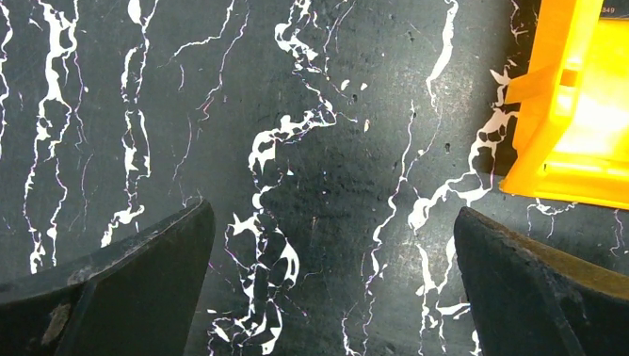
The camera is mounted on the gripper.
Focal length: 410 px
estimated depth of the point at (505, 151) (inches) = 9.4
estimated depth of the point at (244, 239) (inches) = 10.7
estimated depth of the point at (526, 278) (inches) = 3.5
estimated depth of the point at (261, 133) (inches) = 10.3
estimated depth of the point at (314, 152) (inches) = 10.2
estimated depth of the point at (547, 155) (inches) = 7.2
